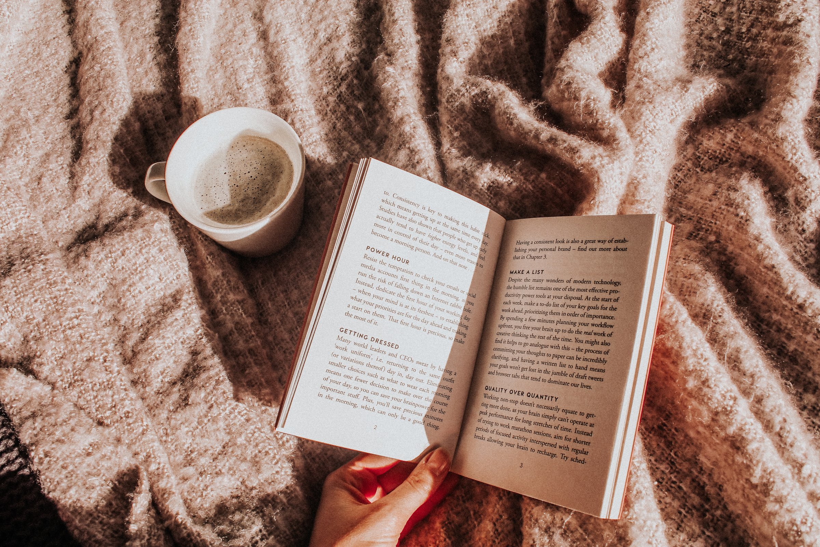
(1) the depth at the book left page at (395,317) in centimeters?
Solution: It's roughly 33.3 centimetres from the lens.
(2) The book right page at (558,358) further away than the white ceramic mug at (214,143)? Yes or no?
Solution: No.
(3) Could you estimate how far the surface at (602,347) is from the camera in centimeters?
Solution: 31.4 centimetres from the camera.
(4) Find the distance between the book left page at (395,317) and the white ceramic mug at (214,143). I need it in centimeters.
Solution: About 17.5 centimetres, straight-line.
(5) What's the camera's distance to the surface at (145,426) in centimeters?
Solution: The depth is 36.2 centimetres.
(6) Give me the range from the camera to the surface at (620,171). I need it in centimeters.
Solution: 37.4 centimetres or so.
